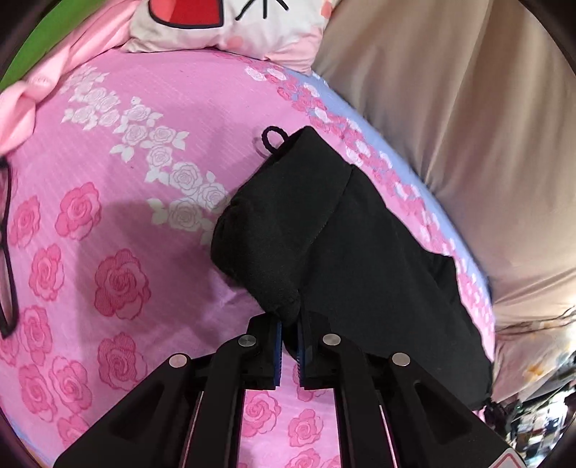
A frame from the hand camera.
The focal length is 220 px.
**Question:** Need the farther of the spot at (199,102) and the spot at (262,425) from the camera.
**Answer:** the spot at (199,102)

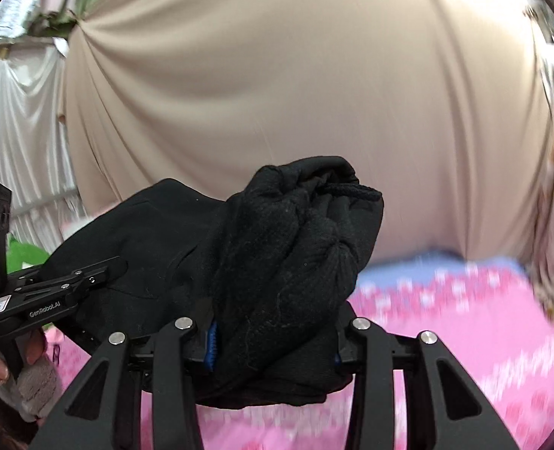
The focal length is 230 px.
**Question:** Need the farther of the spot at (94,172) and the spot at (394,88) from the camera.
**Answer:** the spot at (94,172)

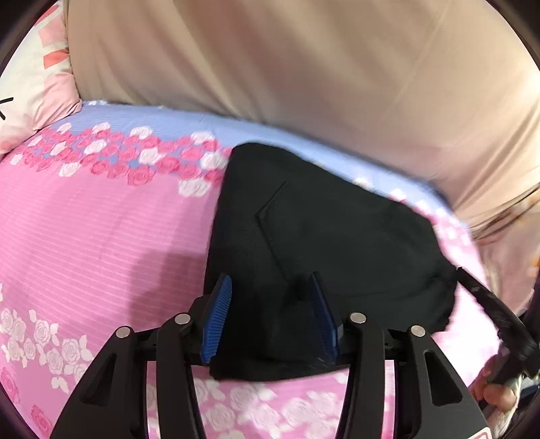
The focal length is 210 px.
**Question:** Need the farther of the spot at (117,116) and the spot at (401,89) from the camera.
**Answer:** the spot at (117,116)

